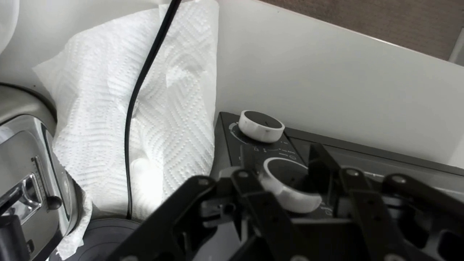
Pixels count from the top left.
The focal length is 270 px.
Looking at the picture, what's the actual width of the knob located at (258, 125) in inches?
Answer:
Roughly 1.6 inches
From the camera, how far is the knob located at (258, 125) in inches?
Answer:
Roughly 9.0 inches
